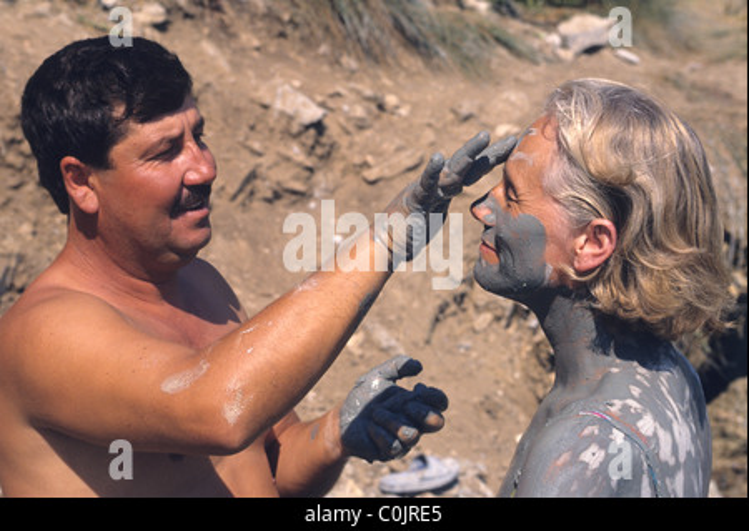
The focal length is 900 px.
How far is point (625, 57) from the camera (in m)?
7.551
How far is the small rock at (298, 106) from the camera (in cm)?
548.0
